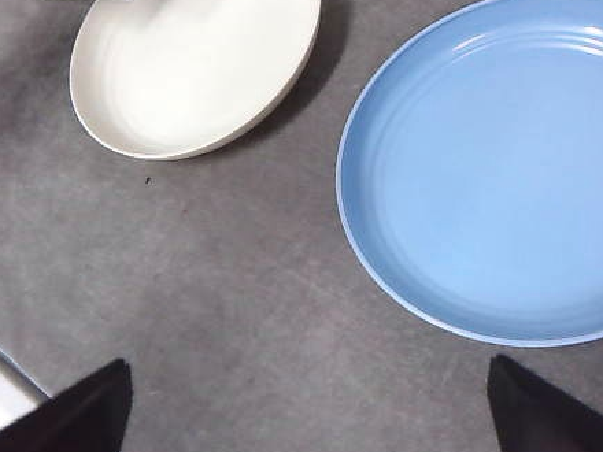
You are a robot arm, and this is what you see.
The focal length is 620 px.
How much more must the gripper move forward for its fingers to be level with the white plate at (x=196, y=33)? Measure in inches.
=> 15
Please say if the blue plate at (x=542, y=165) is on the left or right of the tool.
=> right
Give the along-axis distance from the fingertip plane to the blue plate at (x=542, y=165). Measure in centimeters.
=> 22
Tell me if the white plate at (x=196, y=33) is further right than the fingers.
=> no
